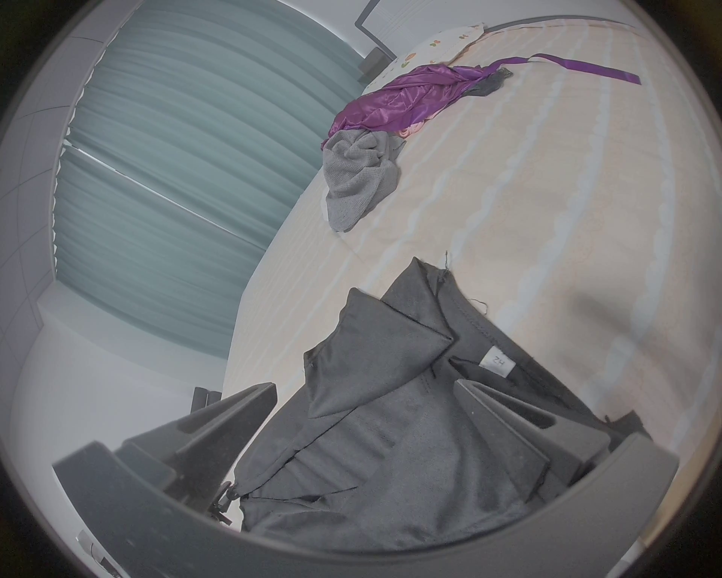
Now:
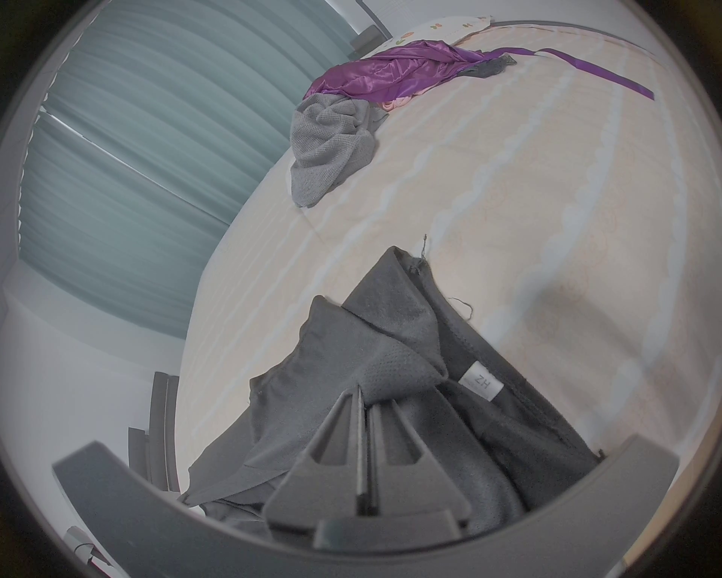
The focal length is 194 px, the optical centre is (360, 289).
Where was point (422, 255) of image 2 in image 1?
[446, 267]
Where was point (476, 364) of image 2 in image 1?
[493, 348]
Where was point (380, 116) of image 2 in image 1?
[398, 144]
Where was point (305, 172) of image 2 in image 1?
[340, 202]
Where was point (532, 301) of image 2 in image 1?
[534, 295]
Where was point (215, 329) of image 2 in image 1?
[262, 344]
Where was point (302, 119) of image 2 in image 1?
[332, 156]
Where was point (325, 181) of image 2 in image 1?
[358, 208]
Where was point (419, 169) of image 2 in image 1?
[438, 194]
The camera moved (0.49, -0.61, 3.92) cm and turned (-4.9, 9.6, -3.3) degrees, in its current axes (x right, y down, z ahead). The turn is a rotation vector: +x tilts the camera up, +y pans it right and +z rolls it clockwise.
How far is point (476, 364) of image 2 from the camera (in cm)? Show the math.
Match in image 1: (493, 348)
Lens distortion: too large to triangulate
Depth by eye ≈ 9.2 cm
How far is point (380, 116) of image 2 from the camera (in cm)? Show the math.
Match in image 1: (398, 144)
Lens distortion: too large to triangulate
Depth by eye ≈ 28.4 cm
